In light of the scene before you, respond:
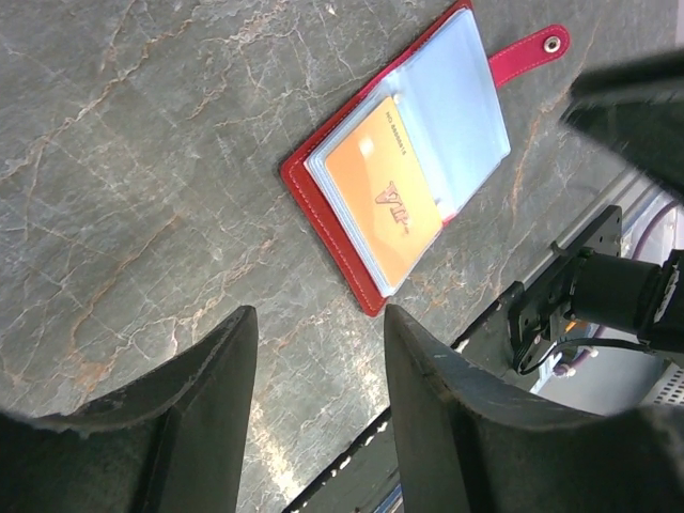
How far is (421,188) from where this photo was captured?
0.256m

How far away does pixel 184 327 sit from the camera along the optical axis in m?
0.190

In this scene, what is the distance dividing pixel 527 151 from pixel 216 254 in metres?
0.254

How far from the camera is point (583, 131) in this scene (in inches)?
7.86

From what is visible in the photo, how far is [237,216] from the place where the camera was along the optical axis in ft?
0.643

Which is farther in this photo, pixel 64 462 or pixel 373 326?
pixel 373 326

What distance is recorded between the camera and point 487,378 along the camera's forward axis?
8.9 centimetres

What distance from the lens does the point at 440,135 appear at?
0.852 ft

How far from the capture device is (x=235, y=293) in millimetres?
203

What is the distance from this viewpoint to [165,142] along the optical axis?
17.0cm

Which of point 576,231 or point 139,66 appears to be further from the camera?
point 576,231

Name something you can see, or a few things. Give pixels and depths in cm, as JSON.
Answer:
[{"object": "orange credit card", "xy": [385, 203], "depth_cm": 23.8}]

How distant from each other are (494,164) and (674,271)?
0.590ft

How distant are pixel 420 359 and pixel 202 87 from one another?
135mm

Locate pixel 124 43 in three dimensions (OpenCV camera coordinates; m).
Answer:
(-0.074, -0.073, 0.154)

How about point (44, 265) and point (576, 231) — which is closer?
point (44, 265)

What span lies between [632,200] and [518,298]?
23.8 centimetres

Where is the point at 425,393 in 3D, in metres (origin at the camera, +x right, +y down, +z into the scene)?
(0.016, 0.026, 0.086)
